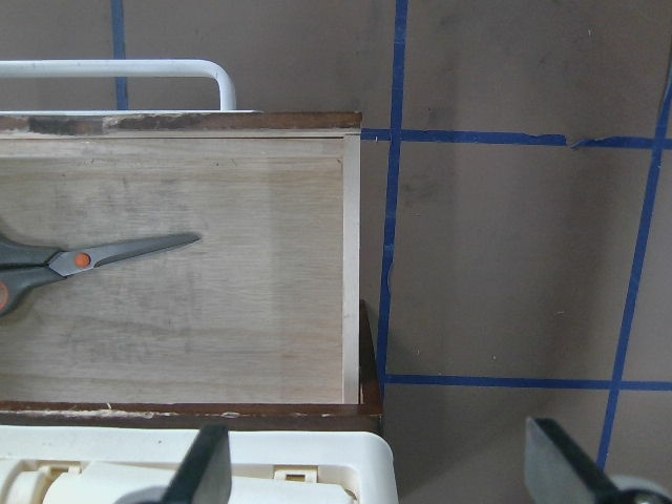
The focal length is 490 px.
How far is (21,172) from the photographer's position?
1.076 ft

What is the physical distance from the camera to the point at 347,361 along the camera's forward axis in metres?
0.306

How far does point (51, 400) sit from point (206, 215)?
0.581ft

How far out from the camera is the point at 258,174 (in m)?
0.328

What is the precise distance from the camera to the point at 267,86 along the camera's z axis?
42.5 cm

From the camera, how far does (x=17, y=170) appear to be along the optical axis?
0.328 meters

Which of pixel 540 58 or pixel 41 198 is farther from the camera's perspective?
pixel 540 58

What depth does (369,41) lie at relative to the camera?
41.5 cm

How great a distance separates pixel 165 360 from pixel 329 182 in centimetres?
17.1

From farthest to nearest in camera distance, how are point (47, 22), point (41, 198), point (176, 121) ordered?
point (47, 22), point (41, 198), point (176, 121)

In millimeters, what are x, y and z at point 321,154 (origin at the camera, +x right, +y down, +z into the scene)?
(-10, -60, 298)

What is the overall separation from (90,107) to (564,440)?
44.9 centimetres

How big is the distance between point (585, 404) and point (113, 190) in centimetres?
47.5

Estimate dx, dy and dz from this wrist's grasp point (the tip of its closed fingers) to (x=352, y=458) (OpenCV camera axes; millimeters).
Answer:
(-5, 45, 83)

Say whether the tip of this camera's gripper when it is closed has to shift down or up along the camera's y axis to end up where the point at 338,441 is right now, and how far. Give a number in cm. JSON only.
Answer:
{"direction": "down", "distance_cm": 4.1}

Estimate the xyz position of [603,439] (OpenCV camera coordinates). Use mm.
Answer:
(274, 191, 501)

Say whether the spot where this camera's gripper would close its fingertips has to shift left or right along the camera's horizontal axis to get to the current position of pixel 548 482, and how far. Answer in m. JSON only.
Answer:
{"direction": "right", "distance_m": 0.044}

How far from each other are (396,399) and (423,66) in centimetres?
31.7

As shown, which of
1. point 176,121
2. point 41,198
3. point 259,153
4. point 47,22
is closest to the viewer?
point 176,121

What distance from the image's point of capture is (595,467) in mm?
115

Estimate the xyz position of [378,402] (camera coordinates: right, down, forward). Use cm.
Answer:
(2.3, 8.5, 27.7)

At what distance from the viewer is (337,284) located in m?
0.338

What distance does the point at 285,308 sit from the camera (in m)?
0.341

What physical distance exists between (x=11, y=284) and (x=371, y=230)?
28.4 cm

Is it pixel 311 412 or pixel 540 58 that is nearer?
pixel 311 412

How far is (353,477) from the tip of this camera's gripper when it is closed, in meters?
0.087

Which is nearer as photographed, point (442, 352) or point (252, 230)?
point (252, 230)
